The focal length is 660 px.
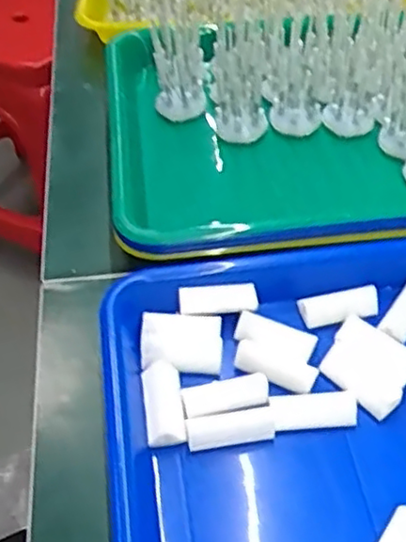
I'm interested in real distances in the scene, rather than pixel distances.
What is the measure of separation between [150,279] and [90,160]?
14.5 centimetres

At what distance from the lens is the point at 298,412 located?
352 millimetres

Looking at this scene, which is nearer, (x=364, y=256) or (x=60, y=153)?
(x=364, y=256)

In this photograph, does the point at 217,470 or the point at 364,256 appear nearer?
the point at 217,470

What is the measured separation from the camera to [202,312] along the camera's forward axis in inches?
15.41

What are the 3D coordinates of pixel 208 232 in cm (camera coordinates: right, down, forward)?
(0.3, -2.3, 40.9)

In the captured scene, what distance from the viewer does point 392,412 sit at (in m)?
0.354

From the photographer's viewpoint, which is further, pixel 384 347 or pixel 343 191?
pixel 343 191

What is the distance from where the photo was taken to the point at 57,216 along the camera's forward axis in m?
0.471

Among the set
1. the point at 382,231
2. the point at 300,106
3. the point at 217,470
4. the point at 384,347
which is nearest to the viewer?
the point at 217,470

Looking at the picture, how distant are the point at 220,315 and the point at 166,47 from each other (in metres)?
0.245

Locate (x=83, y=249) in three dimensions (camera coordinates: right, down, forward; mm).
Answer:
(-79, -14, 443)

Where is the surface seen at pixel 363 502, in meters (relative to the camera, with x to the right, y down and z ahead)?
(0.080, 0.115, 0.324)

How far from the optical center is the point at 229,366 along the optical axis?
37.6 centimetres

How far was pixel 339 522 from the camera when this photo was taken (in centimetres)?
31.8

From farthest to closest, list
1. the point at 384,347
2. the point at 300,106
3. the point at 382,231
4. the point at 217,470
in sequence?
the point at 300,106
the point at 382,231
the point at 384,347
the point at 217,470

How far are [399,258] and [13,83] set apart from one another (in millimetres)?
843

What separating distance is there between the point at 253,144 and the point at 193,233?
0.395ft

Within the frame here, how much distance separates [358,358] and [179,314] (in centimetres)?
10.5

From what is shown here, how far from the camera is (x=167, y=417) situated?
34.5 centimetres

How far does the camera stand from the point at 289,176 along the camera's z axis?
514 mm

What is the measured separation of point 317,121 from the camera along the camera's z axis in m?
0.501

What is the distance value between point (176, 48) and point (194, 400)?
0.287 m
